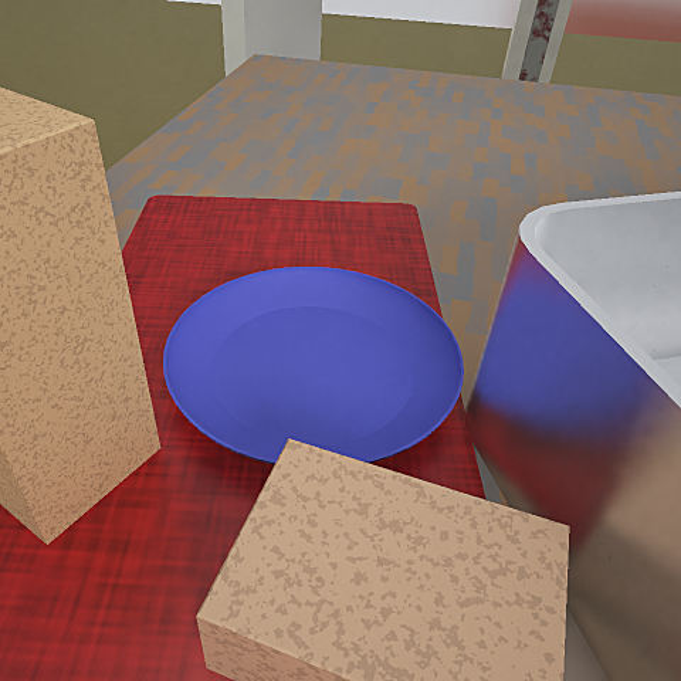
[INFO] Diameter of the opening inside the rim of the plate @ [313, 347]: 152 millimetres
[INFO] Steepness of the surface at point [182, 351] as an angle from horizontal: 32 degrees
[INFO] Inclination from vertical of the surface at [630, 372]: 0 degrees
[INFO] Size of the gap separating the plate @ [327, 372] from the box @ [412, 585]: 5 millimetres
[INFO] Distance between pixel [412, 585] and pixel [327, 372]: 144 millimetres
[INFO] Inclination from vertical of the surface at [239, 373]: 90 degrees
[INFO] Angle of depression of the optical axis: 40 degrees
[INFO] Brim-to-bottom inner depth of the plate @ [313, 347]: 14 millimetres
